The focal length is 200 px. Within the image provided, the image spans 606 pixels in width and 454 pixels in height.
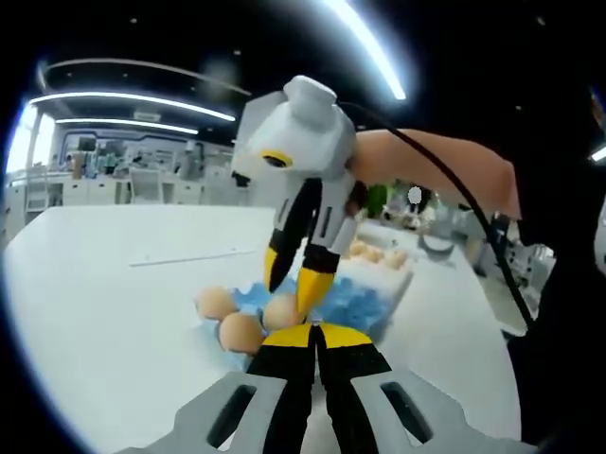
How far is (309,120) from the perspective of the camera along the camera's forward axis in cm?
13.6

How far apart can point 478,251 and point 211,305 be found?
3.78 m

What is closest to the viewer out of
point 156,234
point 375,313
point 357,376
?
point 357,376

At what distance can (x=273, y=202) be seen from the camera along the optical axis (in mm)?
3333

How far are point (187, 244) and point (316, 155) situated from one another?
0.39 metres

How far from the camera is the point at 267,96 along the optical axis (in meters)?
3.09

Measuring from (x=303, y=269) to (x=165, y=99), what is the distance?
4.86 metres

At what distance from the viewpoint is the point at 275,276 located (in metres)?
0.21

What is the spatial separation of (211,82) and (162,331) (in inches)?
166.76

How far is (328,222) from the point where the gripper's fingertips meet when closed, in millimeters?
75

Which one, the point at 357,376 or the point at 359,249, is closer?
the point at 357,376

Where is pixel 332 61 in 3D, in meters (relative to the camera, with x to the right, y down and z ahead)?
(0.312, -2.460, 2.143)

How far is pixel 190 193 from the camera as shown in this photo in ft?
7.05

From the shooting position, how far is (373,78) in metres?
2.34

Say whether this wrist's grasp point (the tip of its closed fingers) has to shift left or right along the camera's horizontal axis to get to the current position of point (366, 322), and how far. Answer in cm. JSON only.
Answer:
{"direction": "right", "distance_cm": 6.8}

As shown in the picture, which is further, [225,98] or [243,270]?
[225,98]

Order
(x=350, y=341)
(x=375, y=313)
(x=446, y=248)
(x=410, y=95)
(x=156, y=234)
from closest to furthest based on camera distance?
(x=350, y=341) < (x=375, y=313) < (x=156, y=234) < (x=446, y=248) < (x=410, y=95)

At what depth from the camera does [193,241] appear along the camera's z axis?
426 millimetres

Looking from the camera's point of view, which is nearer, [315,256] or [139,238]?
[315,256]

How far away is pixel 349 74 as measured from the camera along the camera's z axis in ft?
7.85

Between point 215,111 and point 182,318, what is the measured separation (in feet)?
15.87

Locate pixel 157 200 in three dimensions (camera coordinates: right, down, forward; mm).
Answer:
(-1501, -285, 1530)

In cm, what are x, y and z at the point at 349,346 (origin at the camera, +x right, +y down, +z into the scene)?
(1.7, 5.0, 7.6)

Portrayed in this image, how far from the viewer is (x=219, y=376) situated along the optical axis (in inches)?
5.03

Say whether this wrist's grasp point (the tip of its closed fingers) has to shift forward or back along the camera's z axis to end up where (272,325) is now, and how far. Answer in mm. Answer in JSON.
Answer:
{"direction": "forward", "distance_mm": 54}

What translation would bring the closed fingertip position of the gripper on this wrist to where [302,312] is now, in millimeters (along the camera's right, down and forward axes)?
(-6, 27, 54)

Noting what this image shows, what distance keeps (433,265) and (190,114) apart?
17.009 ft
